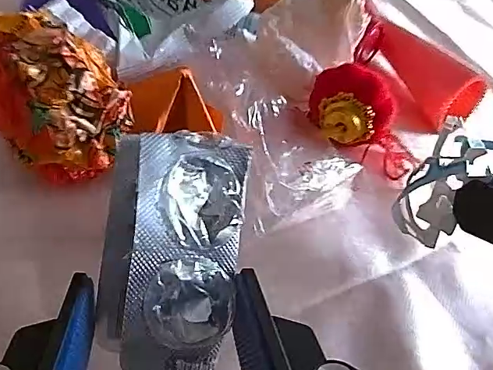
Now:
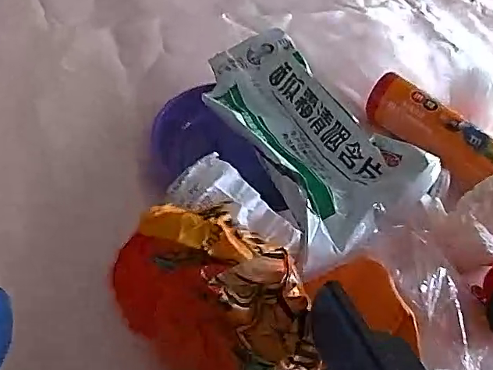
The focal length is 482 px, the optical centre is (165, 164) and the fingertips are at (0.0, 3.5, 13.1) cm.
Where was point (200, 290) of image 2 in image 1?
[5, 61]
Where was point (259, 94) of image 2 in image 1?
out of view
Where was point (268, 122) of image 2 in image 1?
out of view
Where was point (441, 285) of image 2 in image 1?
[247, 88]
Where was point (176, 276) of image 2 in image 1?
out of view
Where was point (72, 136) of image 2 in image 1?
out of view
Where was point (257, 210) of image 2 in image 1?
[81, 28]
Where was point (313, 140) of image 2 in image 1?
out of view
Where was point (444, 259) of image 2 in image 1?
[264, 81]
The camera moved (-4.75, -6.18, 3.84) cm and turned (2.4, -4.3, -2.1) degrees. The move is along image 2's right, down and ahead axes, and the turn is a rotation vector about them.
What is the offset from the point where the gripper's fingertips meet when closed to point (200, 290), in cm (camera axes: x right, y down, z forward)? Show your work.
In image 1: (5, 61)
Lens distortion: large, but it mostly cancels out here
Corrected for the turn = (5, 61) rotated by (-2.4, 4.3, 2.1) degrees = (49, 79)
Disparity in y = 79 - 290 = -211 px
Pixels from centre = 79 - 164 = -85 px
Depth = (focal length * move down - pixels from centre * move ahead) / disparity = (482 * (-6.18) - (-85) * 3.84) / (-211) = (-2978.76 - (-326.4)) / (-211) = -2652.36 / (-211) = 12.6 cm
Right of the camera = (x - centre x) * depth / focal length = (200 - 165) * 12.6 / 482 = 0.9 cm
Down from the camera = (y - centre y) * depth / focal length = (290 - 164) * 12.6 / 482 = 3.3 cm
From the fingertips = (right, down, depth) - fingertips = (0.9, 3.3, 12.6) - (0.0, 3.5, 13.1) = (0.9, -0.2, -0.5) cm
Between the fingers? yes
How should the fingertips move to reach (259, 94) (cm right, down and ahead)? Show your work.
In image 1: out of view, so can't triangulate
Estimated depth: about 20.0 cm
Right of the camera = (x - centre x) * depth / focal length = (259 - 165) * 20.0 / 482 = 3.9 cm
Down from the camera = (y - centre y) * depth / focal length = (94 - 164) * 20.0 / 482 = -2.9 cm
From the fingertips = (right, down, depth) - fingertips = (3.9, -2.9, 20.0) - (0.0, 3.5, 13.1) = (3.9, -6.4, 6.9) cm
Between the fingers? no
